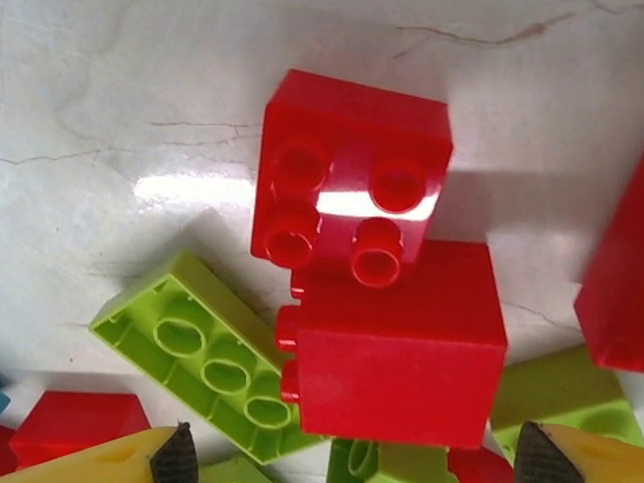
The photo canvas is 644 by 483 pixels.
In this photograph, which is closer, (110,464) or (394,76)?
(110,464)

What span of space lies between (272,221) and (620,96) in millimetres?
68

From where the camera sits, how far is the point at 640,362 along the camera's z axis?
0.100 m

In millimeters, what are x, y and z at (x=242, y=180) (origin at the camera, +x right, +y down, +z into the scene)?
(-17, -13, 116)

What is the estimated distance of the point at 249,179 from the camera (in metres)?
0.116

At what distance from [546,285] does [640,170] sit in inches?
1.35

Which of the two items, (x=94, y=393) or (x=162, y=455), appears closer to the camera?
(x=162, y=455)

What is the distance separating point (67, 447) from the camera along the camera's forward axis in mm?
152

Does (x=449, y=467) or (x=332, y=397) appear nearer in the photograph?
(x=332, y=397)

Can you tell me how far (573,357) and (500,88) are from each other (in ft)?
0.233

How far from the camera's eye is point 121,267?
0.135 metres

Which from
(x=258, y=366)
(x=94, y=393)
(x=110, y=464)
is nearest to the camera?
(x=110, y=464)

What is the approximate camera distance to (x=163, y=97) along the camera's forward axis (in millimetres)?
108

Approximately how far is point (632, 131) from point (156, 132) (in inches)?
3.73

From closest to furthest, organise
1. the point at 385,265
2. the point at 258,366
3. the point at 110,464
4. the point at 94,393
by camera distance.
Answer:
the point at 110,464
the point at 385,265
the point at 258,366
the point at 94,393

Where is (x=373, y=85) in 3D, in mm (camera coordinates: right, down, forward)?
(10, -30, 100)

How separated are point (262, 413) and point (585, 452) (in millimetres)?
91

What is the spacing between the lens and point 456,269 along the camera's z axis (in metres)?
0.109

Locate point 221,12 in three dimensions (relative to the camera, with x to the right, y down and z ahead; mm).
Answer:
(-18, -41, 97)

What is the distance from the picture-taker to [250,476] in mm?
166

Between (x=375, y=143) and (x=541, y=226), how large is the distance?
0.047m

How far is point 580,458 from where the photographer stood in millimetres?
72

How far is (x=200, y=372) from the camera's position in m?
0.135
